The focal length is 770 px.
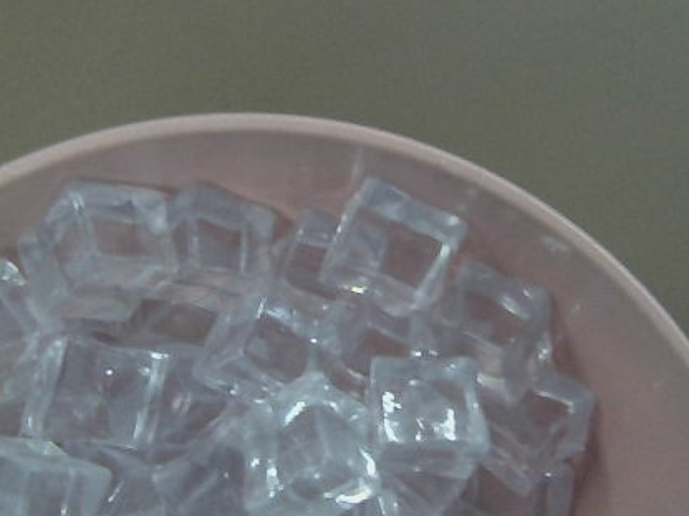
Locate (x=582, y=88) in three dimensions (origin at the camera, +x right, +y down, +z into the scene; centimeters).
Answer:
(7.8, -5.6, 25.0)

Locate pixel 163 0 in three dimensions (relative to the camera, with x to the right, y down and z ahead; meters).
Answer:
(-0.059, -0.084, 0.255)

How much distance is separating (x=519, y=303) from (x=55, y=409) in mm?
115

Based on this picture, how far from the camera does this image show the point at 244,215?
19.3 cm

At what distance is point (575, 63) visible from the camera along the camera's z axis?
252 millimetres

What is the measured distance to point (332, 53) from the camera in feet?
0.826

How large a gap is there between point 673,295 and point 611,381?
0.135 feet

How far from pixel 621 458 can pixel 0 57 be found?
226 millimetres

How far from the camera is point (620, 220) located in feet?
0.796

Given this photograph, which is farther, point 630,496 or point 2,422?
point 630,496

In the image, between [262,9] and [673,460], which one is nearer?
[673,460]

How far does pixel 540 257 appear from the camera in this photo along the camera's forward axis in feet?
0.758

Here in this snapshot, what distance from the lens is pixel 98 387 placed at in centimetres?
17.6

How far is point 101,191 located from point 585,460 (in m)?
0.146

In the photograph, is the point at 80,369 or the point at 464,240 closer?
the point at 80,369

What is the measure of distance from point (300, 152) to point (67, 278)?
0.075 metres

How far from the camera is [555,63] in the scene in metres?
0.252

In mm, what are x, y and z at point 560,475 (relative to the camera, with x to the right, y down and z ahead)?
(58, 59, 204)

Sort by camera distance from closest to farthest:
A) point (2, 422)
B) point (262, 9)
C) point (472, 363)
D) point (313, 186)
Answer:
point (2, 422)
point (472, 363)
point (313, 186)
point (262, 9)

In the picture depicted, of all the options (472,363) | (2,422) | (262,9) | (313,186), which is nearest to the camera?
(2,422)

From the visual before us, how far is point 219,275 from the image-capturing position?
0.191m

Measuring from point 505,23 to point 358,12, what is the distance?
0.160 ft

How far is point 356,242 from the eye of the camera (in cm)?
19.8
